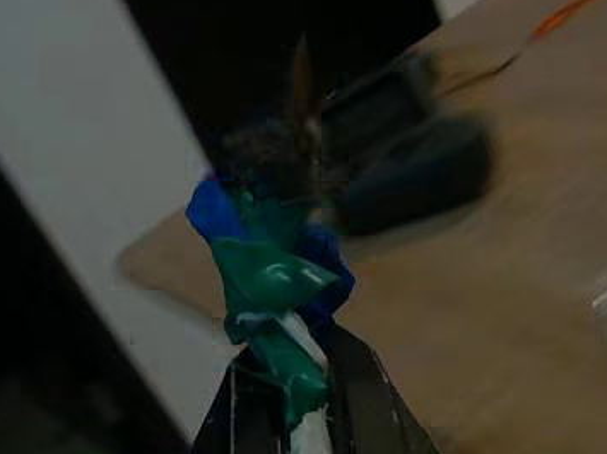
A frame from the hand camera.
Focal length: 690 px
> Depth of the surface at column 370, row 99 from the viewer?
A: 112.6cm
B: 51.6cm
B: 51.6cm
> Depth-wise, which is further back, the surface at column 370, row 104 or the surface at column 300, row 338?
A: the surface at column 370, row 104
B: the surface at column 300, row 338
A: the surface at column 370, row 104
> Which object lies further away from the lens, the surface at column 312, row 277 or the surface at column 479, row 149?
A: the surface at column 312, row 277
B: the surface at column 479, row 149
B: the surface at column 479, row 149
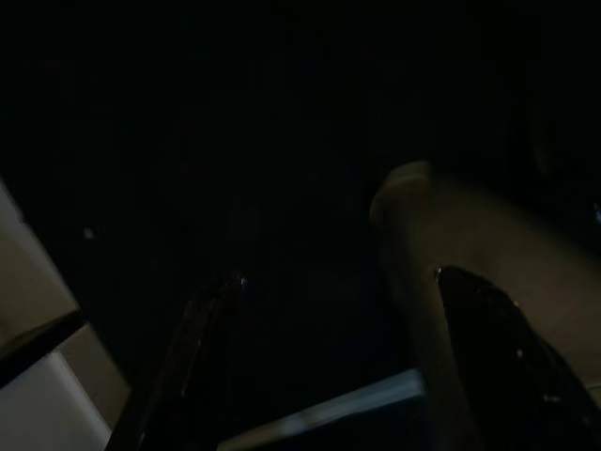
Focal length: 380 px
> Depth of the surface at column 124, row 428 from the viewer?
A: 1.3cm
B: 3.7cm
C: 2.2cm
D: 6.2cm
D: 6.2cm
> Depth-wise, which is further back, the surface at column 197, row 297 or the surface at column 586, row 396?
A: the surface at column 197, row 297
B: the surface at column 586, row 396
A: the surface at column 197, row 297
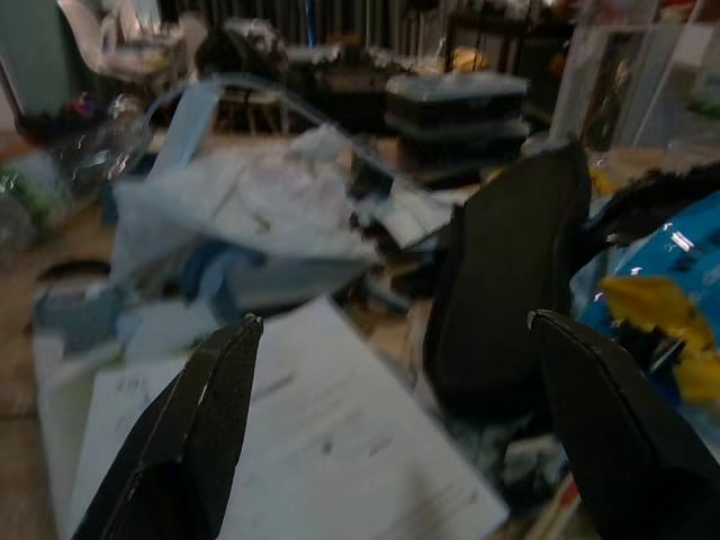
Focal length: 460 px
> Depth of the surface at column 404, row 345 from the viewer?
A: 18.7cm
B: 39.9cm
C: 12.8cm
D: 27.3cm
D: 27.3cm
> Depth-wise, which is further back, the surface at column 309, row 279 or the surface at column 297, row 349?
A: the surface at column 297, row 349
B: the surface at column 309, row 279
B: the surface at column 309, row 279
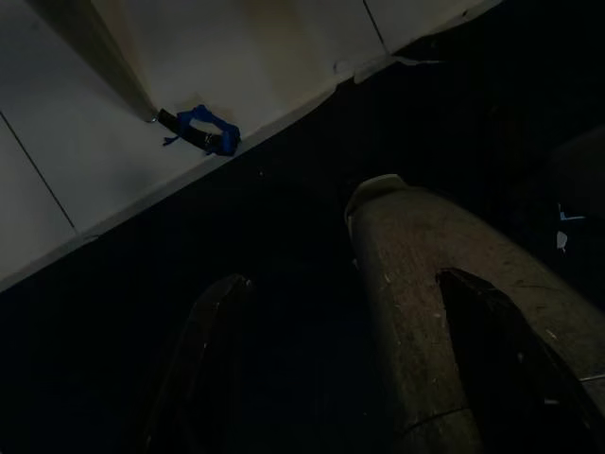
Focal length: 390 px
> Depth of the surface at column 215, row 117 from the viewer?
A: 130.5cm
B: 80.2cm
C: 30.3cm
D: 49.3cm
D: 49.3cm
